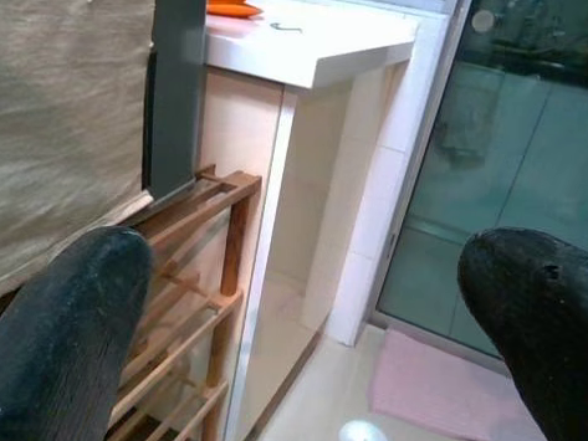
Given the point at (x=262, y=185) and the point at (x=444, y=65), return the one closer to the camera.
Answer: the point at (x=262, y=185)
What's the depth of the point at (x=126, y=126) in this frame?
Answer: 39.4 centimetres
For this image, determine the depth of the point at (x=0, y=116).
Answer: 28.1 centimetres
